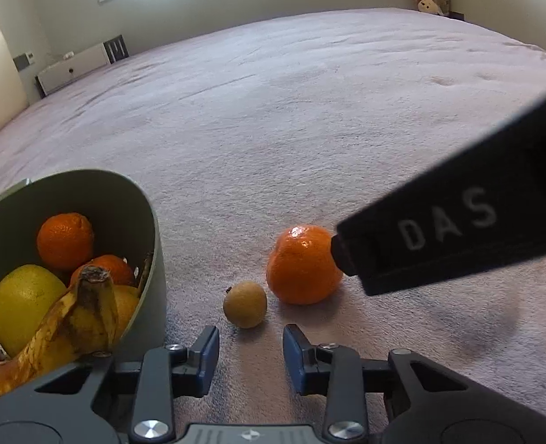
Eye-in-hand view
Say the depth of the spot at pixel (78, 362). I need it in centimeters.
8.3 centimetres
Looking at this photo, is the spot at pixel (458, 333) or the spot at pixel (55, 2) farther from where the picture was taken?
the spot at pixel (55, 2)
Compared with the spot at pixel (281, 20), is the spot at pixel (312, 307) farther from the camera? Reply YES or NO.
NO
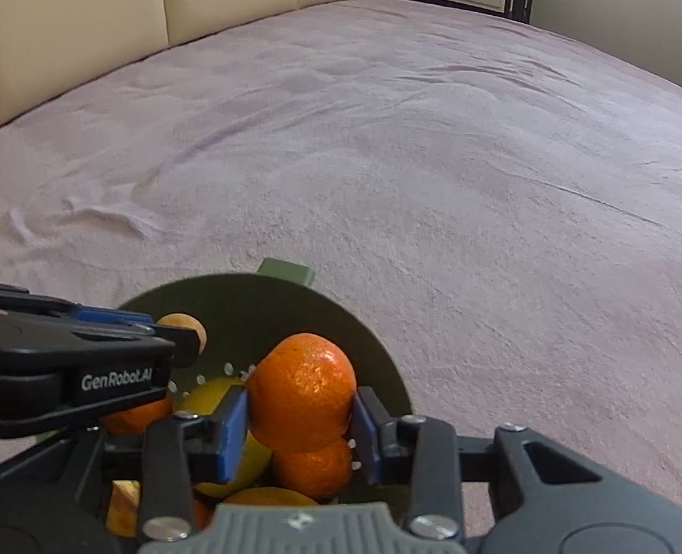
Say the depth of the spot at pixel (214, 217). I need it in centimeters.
44.8 centimetres
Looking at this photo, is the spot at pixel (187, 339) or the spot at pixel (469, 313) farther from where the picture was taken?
the spot at pixel (469, 313)
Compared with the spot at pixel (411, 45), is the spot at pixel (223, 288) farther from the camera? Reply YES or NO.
NO
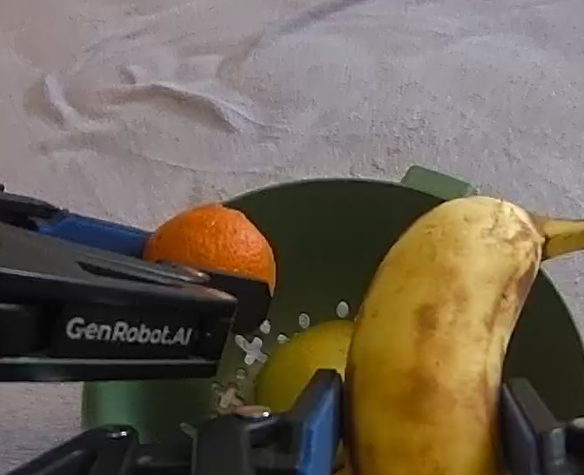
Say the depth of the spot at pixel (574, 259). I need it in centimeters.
35.7 centimetres
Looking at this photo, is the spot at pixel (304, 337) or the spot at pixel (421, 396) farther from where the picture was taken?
the spot at pixel (304, 337)
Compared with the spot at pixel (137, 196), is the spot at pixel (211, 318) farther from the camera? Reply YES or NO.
NO
